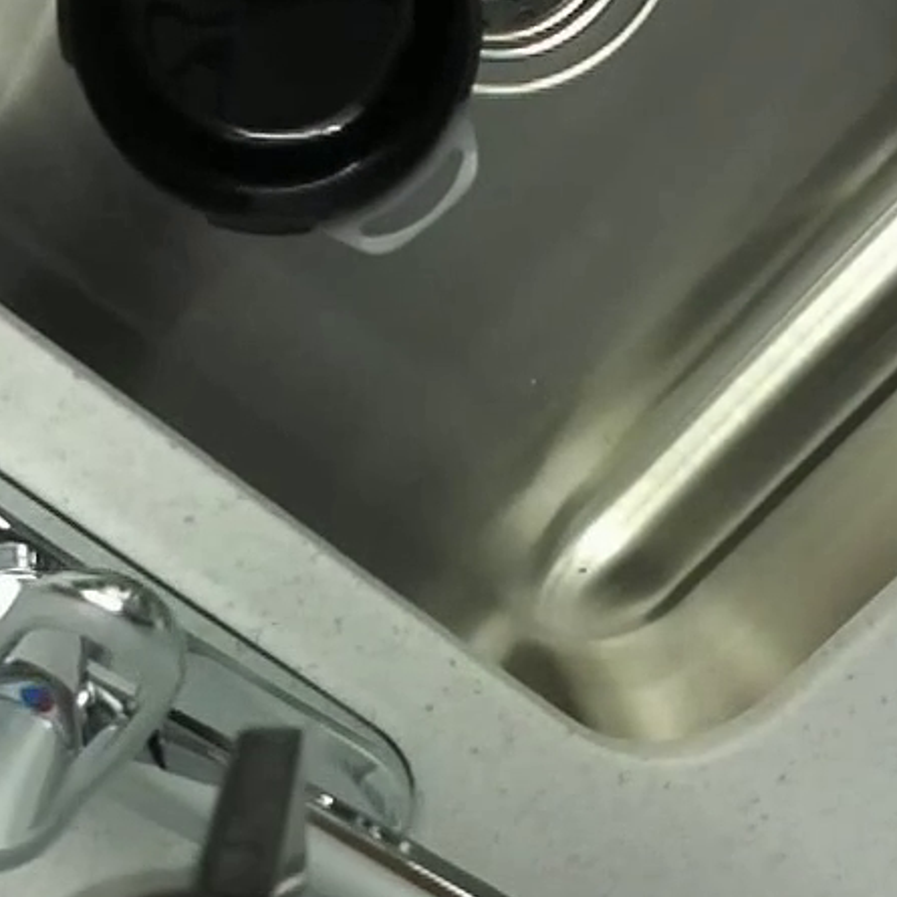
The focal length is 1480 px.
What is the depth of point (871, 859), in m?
0.474
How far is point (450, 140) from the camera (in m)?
0.433
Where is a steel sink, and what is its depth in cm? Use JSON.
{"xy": [726, 224], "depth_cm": 52.4}
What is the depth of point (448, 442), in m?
0.549
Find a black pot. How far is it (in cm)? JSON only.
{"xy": [271, 19], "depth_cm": 42.0}
